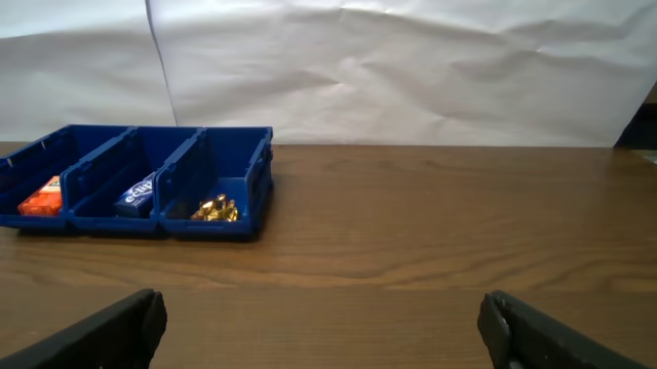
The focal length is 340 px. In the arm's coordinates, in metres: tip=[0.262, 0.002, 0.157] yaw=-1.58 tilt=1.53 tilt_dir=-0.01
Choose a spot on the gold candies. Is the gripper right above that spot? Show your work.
Gold candies: pixel (214, 209)
Going straight down, the gripper lands: below the picture
Offset right in the picture ≈ -0.144 m
Offset up in the picture ≈ 0.269 m
Picture right, in the arm's axes = (cos(yaw), sin(yaw)) = (cos(-1.58), sin(-1.58)) = (-0.009, -1.000)
Picture up, in the arm's axes = (-sin(yaw), cos(yaw)) = (1.000, -0.009)
Move = offset right · picture right + offset up · picture up = -0.144 · (-0.009, -1.000) + 0.269 · (1.000, -0.009) = (0.270, 0.142) m
Target = tip + move = (0.262, 0.002) + (0.270, 0.142) = (0.532, 0.144) m
Length of the move = √(0.270² + 0.142²) = 0.305 m
Lined up (within 0.02 m)? 0.305 ≥ 0.02, so no
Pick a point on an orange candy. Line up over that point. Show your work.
Orange candy: pixel (38, 197)
Going straight down, the gripper lands: below the picture
Offset right in the picture ≈ -0.336 m
Offset up in the picture ≈ 0.247 m
Picture right, in the arm's axes = (cos(yaw), sin(yaw)) = (cos(-1.58), sin(-1.58)) = (-0.009, -1.000)
Picture up, in the arm's axes = (-sin(yaw), cos(yaw)) = (1.000, -0.009)
Move = offset right · picture right + offset up · picture up = -0.336 · (-0.009, -1.000) + 0.247 · (1.000, -0.009) = (0.250, 0.334) m
Target = tip + move = (0.262, 0.002) + (0.250, 0.334) = (0.512, 0.336) m
Length of the move = √(0.250² + 0.334²) = 0.417 m
Lined up already (within 0.02 m)? 0.417 ≥ 0.02, so no
